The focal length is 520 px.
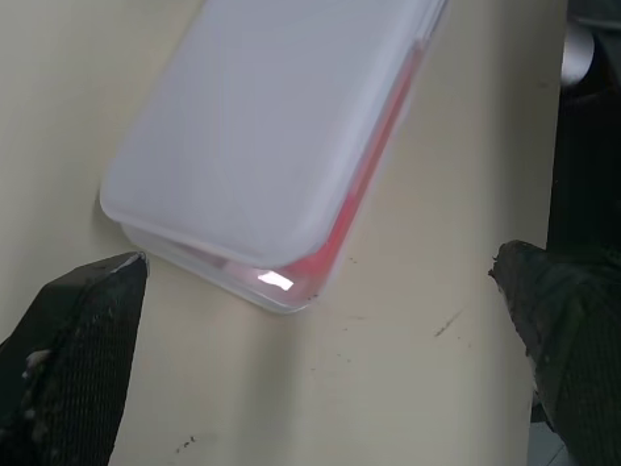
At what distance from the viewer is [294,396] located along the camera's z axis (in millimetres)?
214

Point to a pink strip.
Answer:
(366, 174)

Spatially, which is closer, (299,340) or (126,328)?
(126,328)

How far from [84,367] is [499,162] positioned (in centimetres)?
23.3

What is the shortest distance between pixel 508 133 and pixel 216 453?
0.20 meters

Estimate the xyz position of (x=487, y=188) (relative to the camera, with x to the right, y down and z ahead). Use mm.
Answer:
(85, -21, 254)

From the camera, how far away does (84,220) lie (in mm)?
202

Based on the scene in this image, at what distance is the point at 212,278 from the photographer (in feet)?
0.68

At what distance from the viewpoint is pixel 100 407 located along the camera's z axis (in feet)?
0.24

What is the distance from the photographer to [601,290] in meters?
0.08

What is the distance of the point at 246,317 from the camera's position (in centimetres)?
21.5

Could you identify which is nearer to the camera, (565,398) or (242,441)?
(565,398)

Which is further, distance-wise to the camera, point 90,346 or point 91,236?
point 91,236

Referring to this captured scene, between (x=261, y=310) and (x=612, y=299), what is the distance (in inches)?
6.22

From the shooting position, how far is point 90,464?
0.230 ft

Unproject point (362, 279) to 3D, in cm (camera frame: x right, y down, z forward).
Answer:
(2.2, 2.0, 22.9)

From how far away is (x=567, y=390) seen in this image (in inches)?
3.13
